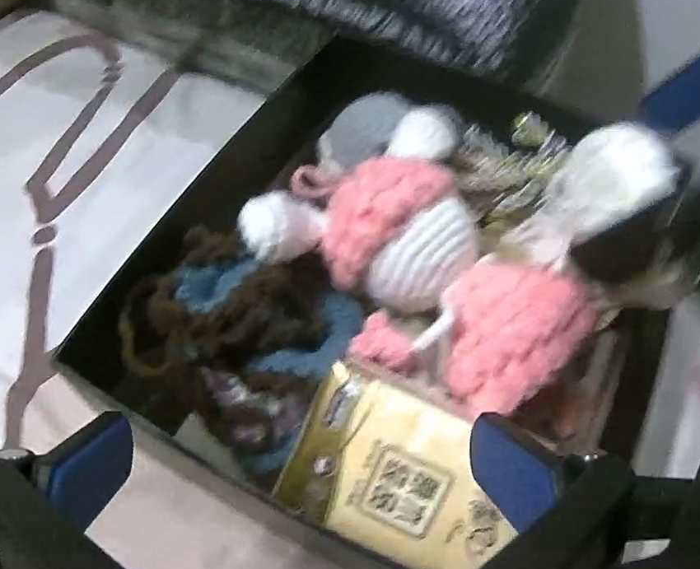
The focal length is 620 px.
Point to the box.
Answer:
(171,218)

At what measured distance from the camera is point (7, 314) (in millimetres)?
243

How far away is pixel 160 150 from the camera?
0.30 metres

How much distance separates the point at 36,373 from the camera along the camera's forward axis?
23.3cm

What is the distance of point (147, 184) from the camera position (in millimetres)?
288

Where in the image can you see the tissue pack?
[389, 482]

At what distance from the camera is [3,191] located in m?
0.27
